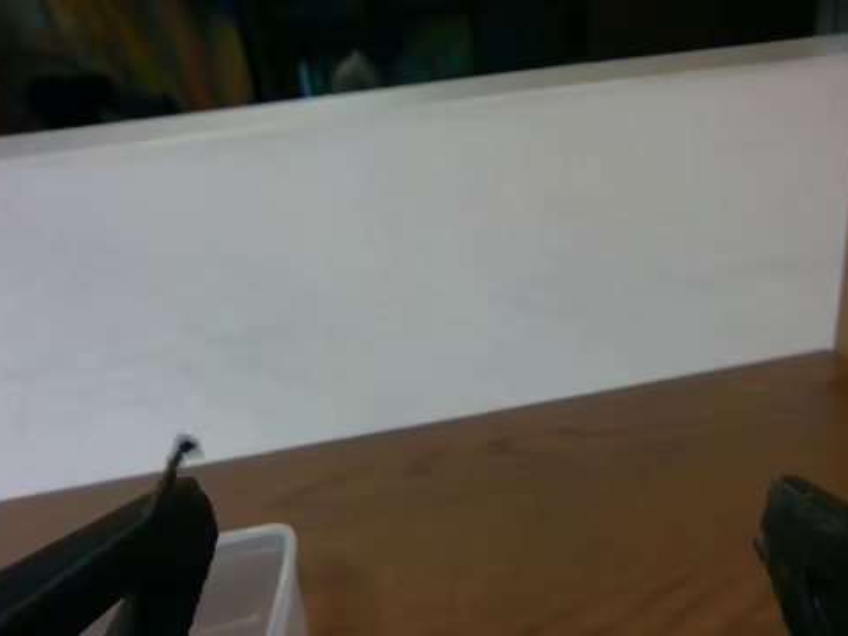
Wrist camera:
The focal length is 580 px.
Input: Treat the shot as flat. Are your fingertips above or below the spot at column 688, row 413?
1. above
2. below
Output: 2
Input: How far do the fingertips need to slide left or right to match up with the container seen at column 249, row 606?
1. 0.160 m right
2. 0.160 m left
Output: 2
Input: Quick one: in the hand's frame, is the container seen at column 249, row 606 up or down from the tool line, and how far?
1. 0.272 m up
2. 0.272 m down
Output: 2
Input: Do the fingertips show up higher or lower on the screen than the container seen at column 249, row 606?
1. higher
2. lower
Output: 1
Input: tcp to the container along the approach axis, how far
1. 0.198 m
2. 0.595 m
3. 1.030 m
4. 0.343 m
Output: 1
